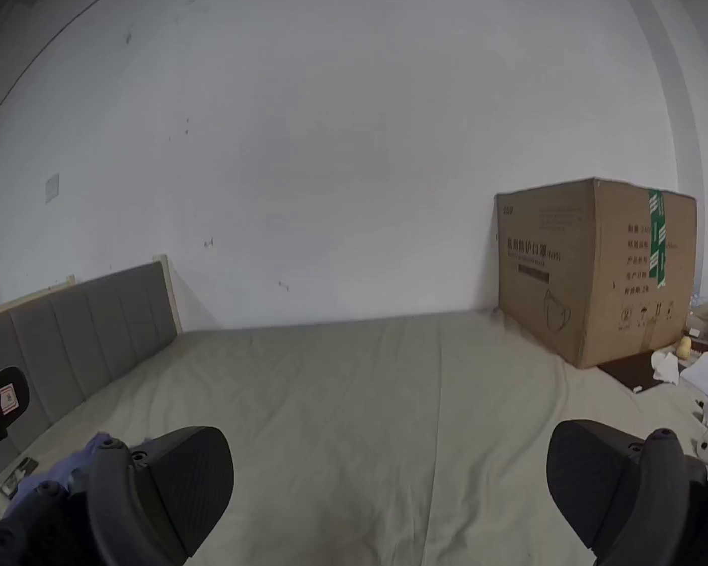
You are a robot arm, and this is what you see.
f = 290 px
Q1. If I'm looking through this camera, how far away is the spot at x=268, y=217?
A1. The camera is 1141 mm from the spot at x=268, y=217.

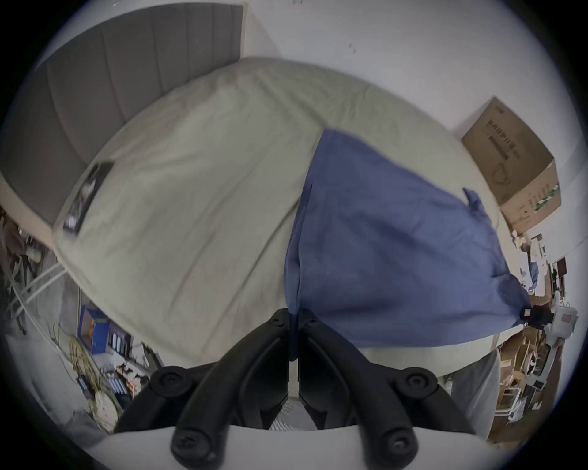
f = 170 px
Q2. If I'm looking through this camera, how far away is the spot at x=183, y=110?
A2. The camera is 269 mm from the spot at x=183, y=110.

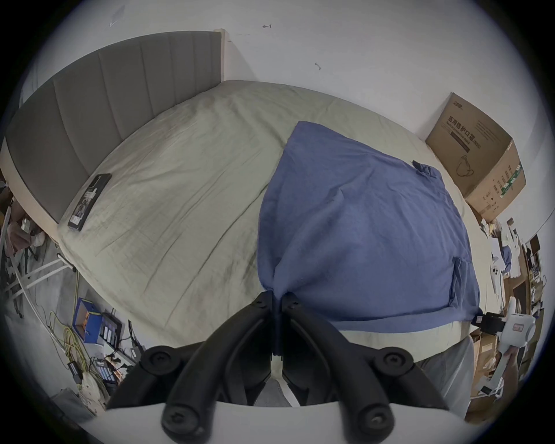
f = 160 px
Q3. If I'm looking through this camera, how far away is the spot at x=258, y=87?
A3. The camera is 652 mm from the spot at x=258, y=87.

